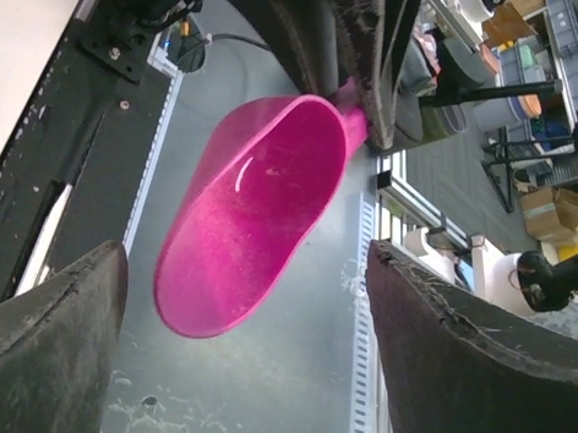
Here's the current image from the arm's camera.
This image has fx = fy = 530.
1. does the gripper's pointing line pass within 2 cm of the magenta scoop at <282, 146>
No
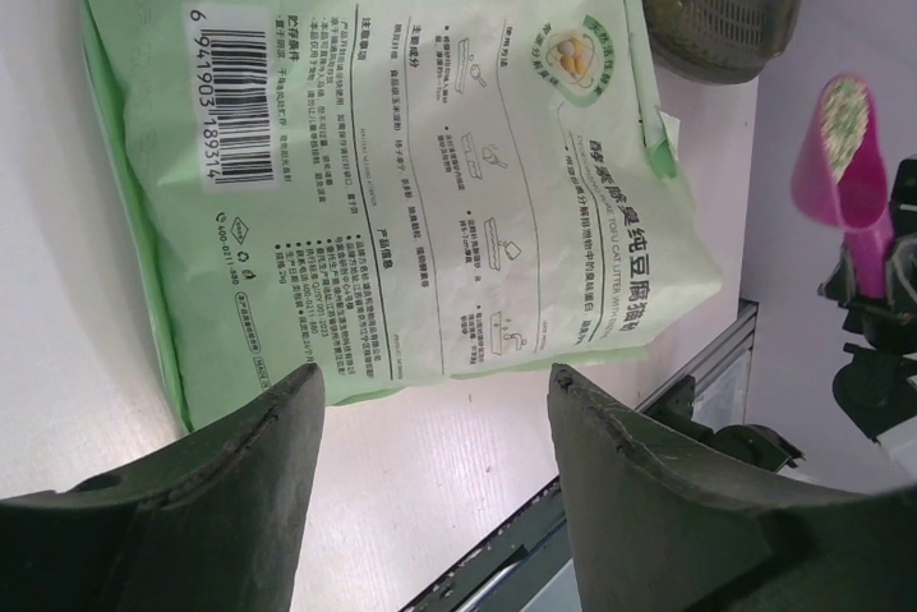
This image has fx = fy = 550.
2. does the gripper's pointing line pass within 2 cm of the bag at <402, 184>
No
